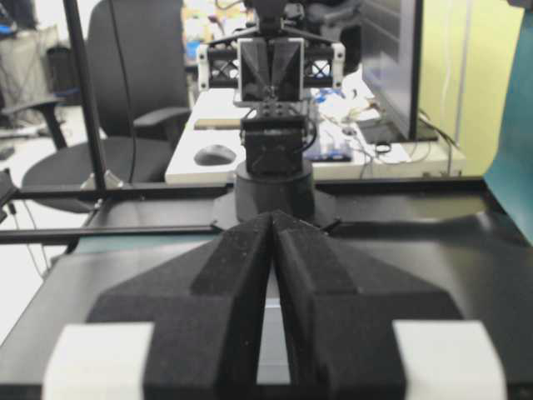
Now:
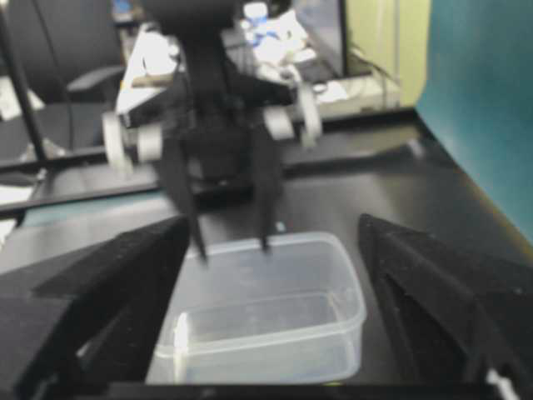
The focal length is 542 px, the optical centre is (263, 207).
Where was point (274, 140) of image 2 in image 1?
moved
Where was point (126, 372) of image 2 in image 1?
on the gripper
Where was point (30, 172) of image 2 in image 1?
[87, 201]
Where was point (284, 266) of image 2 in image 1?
hidden
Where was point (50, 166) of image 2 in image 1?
[108, 196]
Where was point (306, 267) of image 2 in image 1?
hidden
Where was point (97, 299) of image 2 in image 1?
on the gripper
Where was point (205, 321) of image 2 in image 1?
hidden
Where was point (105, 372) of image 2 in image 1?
on the gripper
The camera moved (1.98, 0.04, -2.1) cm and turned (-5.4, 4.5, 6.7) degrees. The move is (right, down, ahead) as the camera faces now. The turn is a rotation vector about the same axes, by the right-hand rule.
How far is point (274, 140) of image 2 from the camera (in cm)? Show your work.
In image 1: it moved, so can't triangulate
Depth ≈ 35.3 cm
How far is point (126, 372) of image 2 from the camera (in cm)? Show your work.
In image 1: it moves with the camera, so can't triangulate
Depth ≈ 11.6 cm
